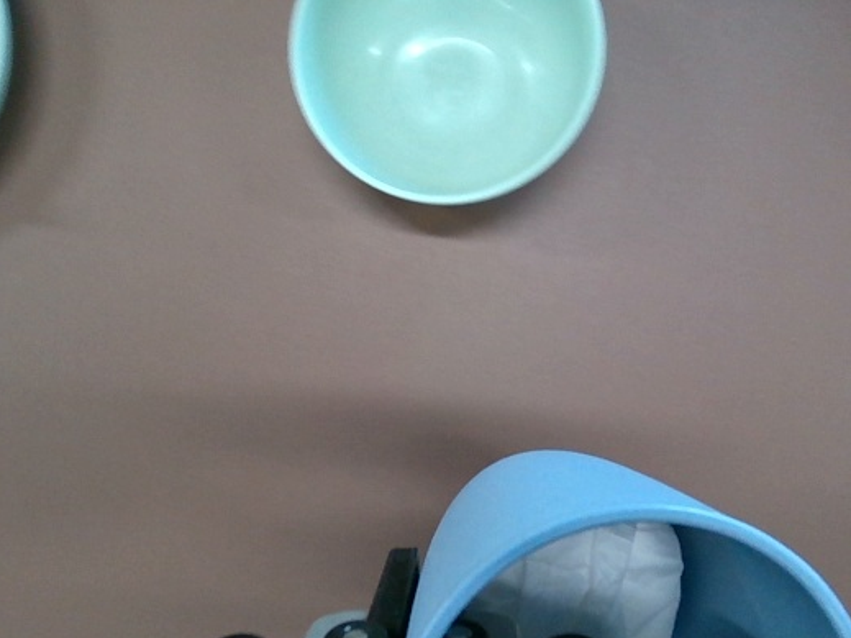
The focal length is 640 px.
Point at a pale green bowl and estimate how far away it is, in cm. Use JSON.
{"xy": [448, 61], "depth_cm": 31.3}
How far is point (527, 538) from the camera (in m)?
0.105
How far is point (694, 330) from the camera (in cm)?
33.1
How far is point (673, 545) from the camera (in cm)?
15.4
